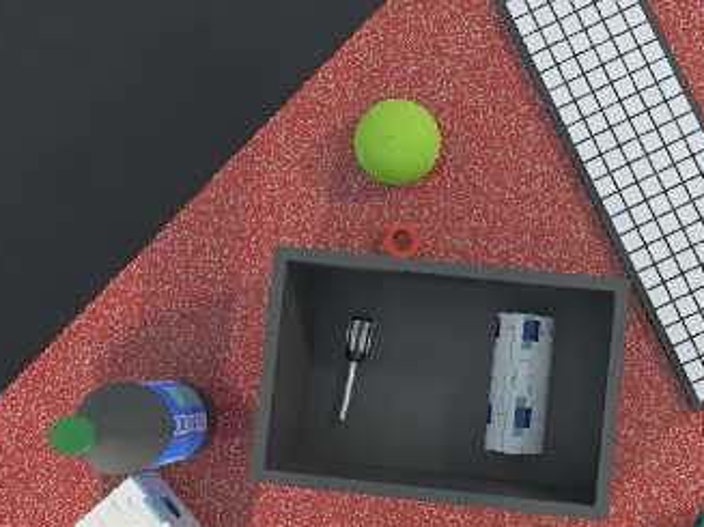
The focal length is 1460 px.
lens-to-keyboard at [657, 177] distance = 1.3 meters
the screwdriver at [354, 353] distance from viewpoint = 1.4 meters
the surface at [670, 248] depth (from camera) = 1.3 meters
